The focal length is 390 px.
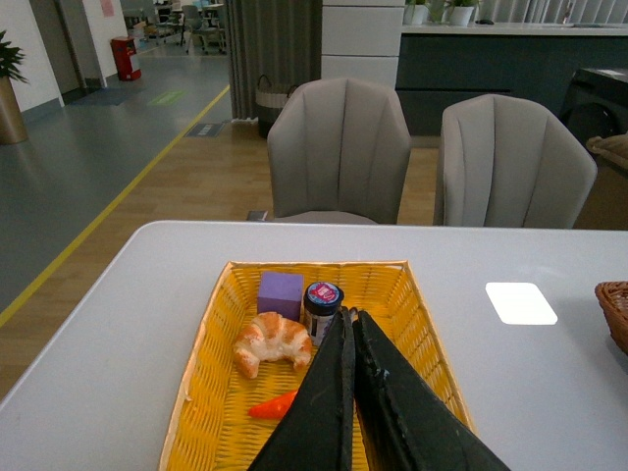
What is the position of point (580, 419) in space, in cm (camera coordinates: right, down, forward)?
(31.3, 20.9, 45.4)

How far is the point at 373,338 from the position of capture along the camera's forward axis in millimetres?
86

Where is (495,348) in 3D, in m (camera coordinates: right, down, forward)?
(0.253, 0.150, 0.541)

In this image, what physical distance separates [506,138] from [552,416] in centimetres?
88.5

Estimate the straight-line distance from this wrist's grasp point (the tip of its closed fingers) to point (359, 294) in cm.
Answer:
50.6

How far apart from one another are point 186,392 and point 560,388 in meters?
0.452

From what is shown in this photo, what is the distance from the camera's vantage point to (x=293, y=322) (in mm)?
509

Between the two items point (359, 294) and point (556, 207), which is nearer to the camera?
point (359, 294)

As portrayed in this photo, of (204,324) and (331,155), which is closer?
(204,324)

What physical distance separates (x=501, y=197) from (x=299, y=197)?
2.150 feet

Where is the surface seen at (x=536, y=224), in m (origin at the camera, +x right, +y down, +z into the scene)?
(0.711, -0.053, 1.241)

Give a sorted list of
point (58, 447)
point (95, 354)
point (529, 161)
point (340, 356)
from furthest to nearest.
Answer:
point (529, 161)
point (95, 354)
point (58, 447)
point (340, 356)

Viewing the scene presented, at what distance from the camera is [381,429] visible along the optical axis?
0.071m

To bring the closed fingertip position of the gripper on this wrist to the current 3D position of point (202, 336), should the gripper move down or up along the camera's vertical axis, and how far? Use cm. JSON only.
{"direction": "down", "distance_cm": 9.0}

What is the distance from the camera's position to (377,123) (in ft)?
3.872

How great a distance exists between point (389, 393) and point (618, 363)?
24.32 inches

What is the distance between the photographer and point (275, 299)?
0.512 meters

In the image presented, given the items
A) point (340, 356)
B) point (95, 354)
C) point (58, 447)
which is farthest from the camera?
point (95, 354)

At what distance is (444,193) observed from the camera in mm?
1087

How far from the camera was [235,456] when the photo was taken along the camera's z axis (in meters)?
0.395

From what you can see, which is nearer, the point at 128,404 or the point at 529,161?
the point at 128,404

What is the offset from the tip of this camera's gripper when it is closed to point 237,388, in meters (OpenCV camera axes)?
(-0.099, 0.154, 0.364)

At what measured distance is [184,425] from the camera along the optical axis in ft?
1.215

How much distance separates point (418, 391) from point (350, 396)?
0.49 inches

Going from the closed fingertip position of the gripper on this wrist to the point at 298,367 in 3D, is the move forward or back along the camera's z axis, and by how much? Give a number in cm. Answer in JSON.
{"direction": "forward", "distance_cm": 37.6}

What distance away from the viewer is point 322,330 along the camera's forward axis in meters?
0.501

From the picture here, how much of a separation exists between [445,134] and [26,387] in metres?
1.049
